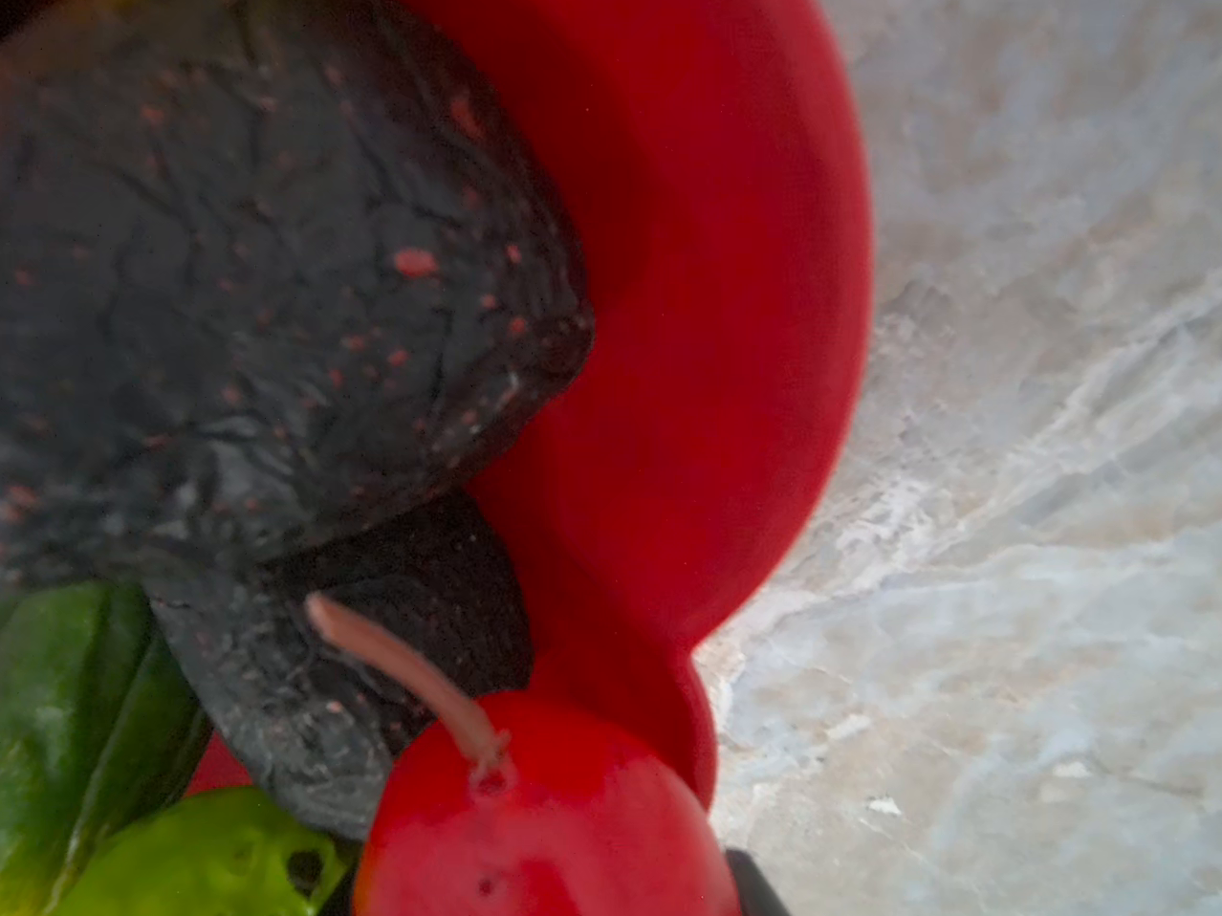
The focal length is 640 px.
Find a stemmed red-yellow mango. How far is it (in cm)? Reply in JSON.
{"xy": [544, 892], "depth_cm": 6.3}
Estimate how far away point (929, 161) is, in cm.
9.9
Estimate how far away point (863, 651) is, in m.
0.14
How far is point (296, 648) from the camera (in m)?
0.09
